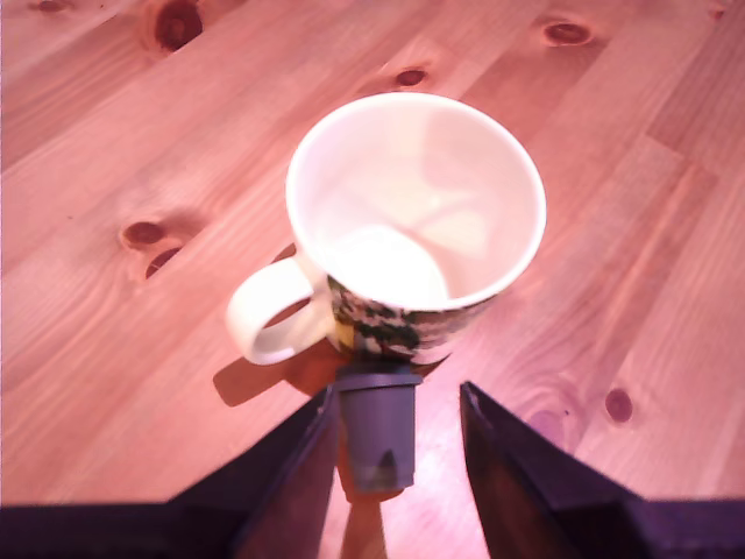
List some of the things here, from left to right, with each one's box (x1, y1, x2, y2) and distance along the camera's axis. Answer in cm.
- white mug: [227, 92, 546, 367], 23.3 cm
- dark gray plastic cup: [335, 361, 423, 493], 18.2 cm

